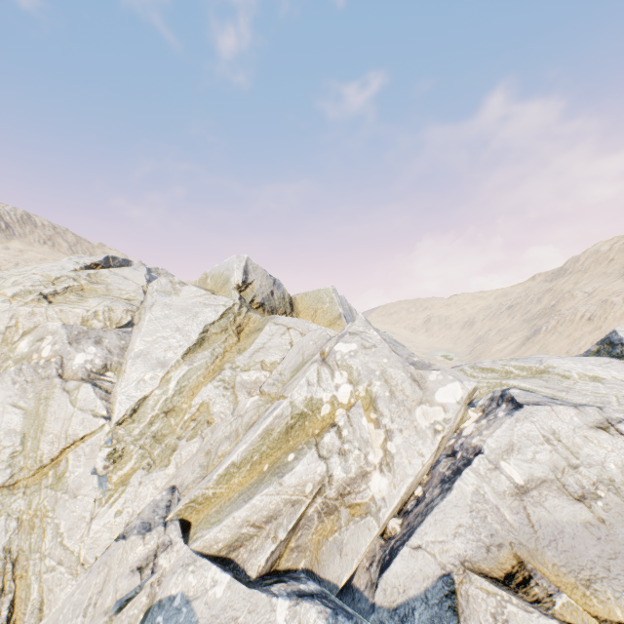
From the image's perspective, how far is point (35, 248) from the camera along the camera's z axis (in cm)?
6856

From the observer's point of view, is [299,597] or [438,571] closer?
[299,597]

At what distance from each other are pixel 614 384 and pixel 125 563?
16259mm

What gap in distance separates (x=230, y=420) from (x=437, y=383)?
721 cm

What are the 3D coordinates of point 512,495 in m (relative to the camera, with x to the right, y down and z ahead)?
(3.80, 3.48, 5.91)

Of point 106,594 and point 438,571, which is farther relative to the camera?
point 106,594

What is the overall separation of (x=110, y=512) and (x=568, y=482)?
1267 centimetres

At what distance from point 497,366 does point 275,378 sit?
1146 centimetres

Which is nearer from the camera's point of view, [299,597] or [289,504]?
[299,597]

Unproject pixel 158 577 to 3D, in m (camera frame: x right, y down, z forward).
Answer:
(-3.23, 5.59, 6.56)

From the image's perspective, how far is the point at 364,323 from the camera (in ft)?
35.2

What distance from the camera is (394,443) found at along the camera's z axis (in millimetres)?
7055

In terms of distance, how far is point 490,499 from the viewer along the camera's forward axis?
19.6 ft

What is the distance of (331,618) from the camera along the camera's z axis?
459 centimetres

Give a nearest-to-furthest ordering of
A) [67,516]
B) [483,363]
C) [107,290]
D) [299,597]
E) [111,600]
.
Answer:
[299,597], [111,600], [67,516], [483,363], [107,290]

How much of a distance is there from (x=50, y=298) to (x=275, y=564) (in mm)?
20021

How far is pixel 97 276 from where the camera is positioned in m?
22.0

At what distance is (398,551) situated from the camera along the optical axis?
580cm

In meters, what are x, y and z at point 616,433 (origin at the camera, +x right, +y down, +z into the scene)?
(6.02, 2.40, 6.17)

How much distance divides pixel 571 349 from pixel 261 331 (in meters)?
64.2

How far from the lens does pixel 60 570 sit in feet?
32.4

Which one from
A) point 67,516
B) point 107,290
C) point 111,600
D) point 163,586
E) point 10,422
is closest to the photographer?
point 163,586

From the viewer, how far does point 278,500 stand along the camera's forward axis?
6.92 metres
